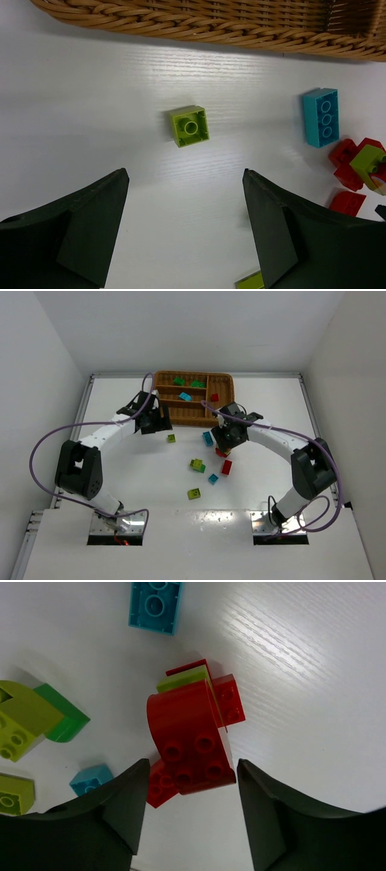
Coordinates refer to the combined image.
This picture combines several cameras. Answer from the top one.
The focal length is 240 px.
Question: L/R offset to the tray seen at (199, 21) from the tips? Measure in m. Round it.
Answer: Right 0.01 m

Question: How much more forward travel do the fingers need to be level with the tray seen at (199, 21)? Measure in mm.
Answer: About 84 mm

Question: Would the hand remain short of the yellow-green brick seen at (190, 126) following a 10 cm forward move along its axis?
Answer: No

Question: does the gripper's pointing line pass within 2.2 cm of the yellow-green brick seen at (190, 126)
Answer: No

